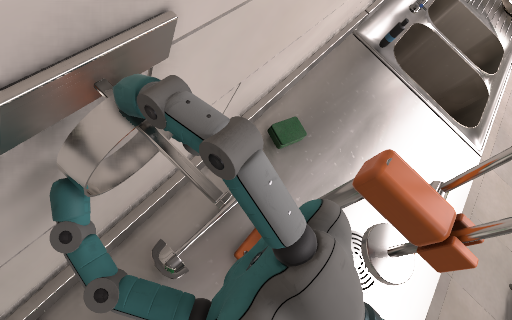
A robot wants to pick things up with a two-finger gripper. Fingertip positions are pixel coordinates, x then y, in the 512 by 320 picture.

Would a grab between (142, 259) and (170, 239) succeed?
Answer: Yes

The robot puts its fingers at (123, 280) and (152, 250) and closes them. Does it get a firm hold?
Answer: No

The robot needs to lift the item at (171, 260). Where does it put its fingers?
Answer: [[154, 274], [177, 252]]

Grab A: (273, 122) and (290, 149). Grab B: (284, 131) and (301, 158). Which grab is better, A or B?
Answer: A

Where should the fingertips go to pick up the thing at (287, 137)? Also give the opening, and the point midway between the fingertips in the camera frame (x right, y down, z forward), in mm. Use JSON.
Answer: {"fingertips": [[282, 119], [300, 145]], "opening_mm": 90, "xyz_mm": [101, -78, 928]}

